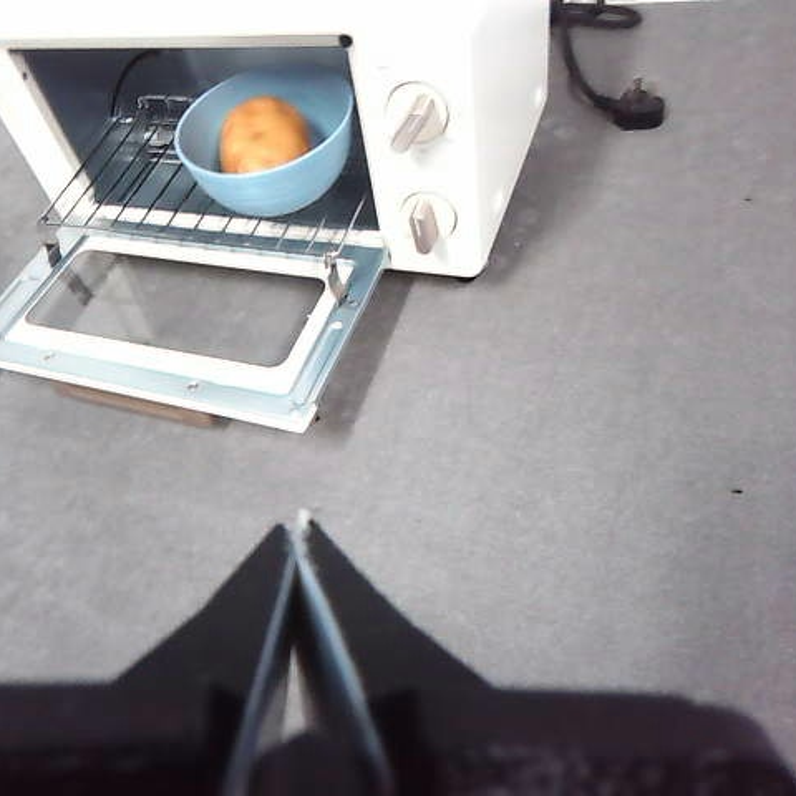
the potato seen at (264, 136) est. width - 2.2 inches.
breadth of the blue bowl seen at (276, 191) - 4.6 inches.
